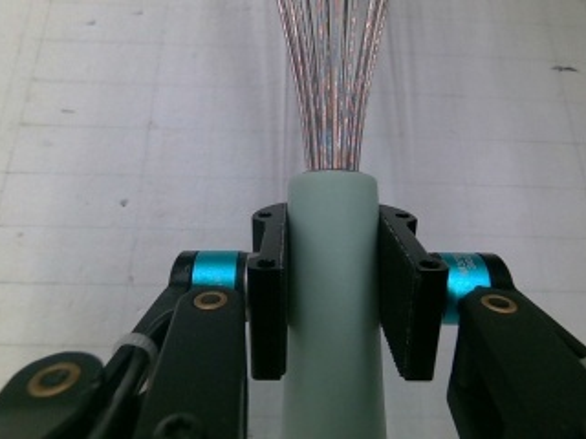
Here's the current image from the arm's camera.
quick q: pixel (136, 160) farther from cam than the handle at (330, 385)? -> Yes.
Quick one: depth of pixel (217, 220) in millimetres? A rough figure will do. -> The distance from the camera to pixel (217, 220) is 141 mm.
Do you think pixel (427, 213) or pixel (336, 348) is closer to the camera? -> Comparing pixel (427, 213) and pixel (336, 348), the smaller distance from the camera belongs to pixel (336, 348).
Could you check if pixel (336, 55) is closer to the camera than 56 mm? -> No.
